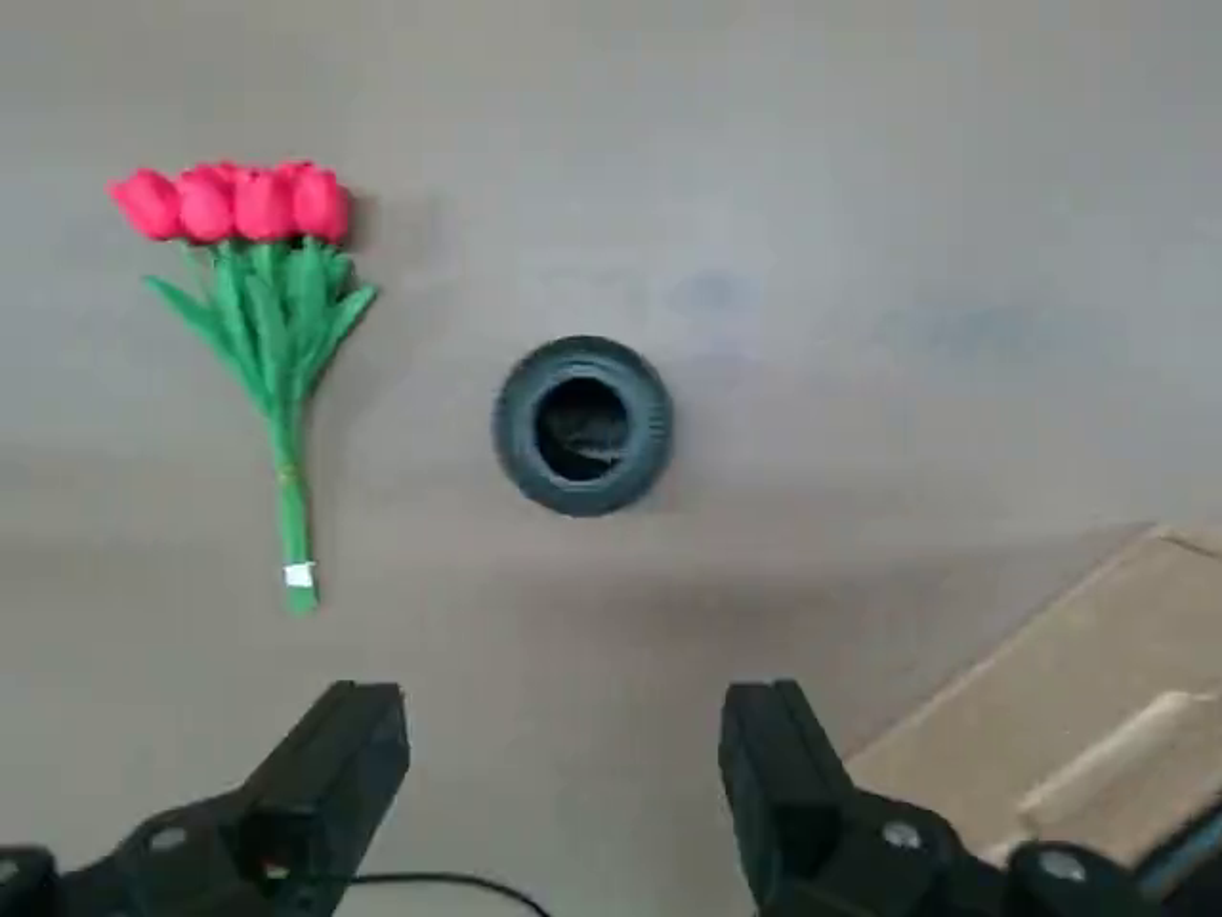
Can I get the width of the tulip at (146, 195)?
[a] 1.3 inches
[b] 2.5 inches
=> [a]
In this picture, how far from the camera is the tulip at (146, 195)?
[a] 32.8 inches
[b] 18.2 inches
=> [b]
